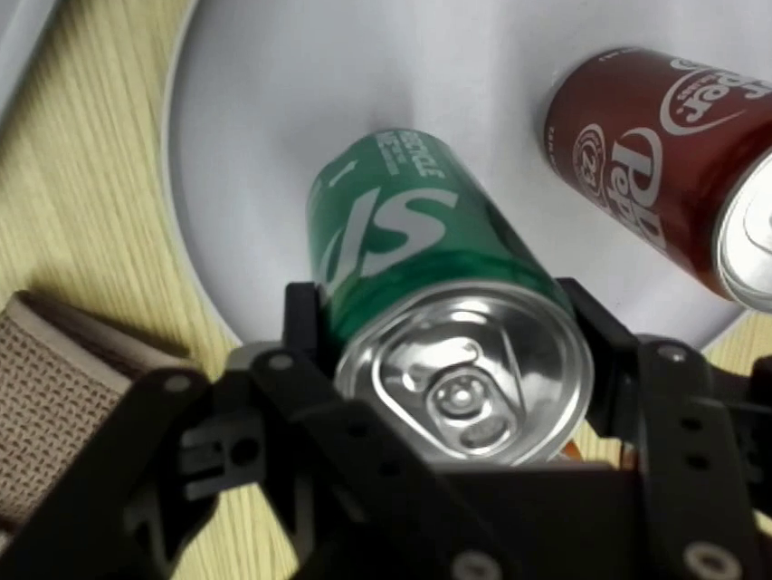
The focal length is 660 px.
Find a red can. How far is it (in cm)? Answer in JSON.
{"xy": [729, 161], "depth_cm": 16.5}
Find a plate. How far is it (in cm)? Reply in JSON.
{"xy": [366, 28], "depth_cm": 23.9}
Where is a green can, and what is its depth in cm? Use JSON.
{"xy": [452, 327], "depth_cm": 13.5}
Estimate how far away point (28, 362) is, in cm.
26.1
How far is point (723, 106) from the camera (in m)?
0.176
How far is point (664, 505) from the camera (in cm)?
7.8
